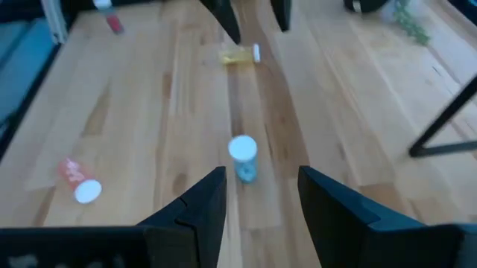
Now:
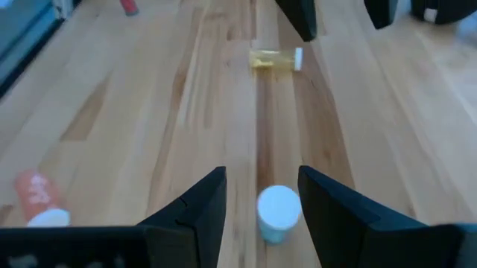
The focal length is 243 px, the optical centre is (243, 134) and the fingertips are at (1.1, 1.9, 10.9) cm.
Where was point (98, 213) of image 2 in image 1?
[119, 188]
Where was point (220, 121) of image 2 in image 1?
[203, 108]
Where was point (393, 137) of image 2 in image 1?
[331, 102]
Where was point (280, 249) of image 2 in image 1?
[253, 186]
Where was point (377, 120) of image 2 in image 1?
[319, 92]
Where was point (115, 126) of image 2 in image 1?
[122, 121]
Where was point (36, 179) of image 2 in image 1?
[71, 164]
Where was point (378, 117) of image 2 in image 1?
[321, 90]
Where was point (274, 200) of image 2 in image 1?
[241, 144]
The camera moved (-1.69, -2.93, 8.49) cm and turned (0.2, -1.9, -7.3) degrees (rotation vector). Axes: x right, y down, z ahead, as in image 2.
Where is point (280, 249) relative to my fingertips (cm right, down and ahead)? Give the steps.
Same point in image 1: (253, 186)
Lens distortion: small
Corrected for the turn = (253, 186) rotated by (-0.2, 1.9, 7.3) degrees = (254, 188)
Parallax in y = 188 - 249 = -61 px
Pixels from centre = 188 - 134 = 54 px
Depth = (focal length · move down - pixels from centre · move ahead) / parallax = (243 · (-2.93) - 54 · 8.49) / (-61) = (-711.99 - 458.46) / (-61) = -1170.45 / (-61) = 19.2 cm
Right of the camera = (x - centre x) · depth / focal length = (280 - 243) · 19.2 / 243 = 2.9 cm
Down from the camera = (y - centre y) · depth / focal length = (249 - 134) · 19.2 / 243 = 9.1 cm
Offset = (right, down, depth) - fingertips = (2.9, 9.1, 19.2) - (1.1, 1.9, 10.9) = (1.8, 7.2, 8.3) cm
Would closing now pinch that exact spot? no
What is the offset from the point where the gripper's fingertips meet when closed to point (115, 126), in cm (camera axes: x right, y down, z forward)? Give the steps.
Same point in image 1: (122, 121)
Lens distortion: small
Corrected for the turn = (122, 121) rotated by (-0.2, 1.9, 7.3) degrees = (134, 108)
Parallax in x = 134 - 115 = 19 px
Pixels from centre = 134 - 243 = -109 px
Depth = (focal length · move right - pixels from centre · move ahead) / parallax = (243 · (-1.69) - (-109) · 8.49) / 19 = (-410.67 - (-925.41)) / 19 = 514.74 / 19 = 27.1 cm
Right of the camera ≈ -14.4 cm
Down from the camera ≈ -0.8 cm
Offset = (right, down, depth) - fingertips = (-14.4, -0.8, 27.1) - (1.1, 1.9, 10.9) = (-15.5, -2.7, 16.2) cm
Would closing now pinch that exact spot? no
